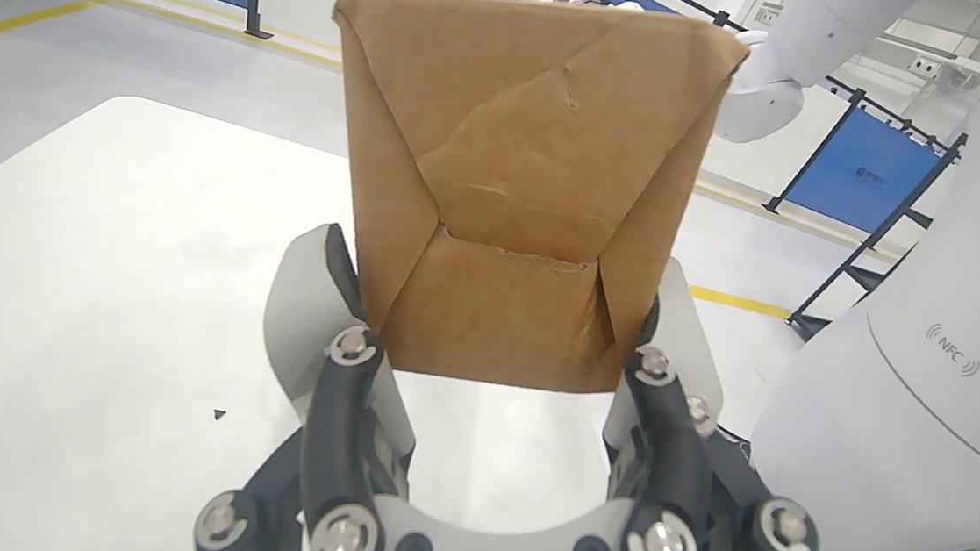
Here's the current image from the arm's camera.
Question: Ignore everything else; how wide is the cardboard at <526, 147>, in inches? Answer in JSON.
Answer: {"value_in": 2.9}

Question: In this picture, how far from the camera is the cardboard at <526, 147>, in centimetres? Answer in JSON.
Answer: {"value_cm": 8.6}

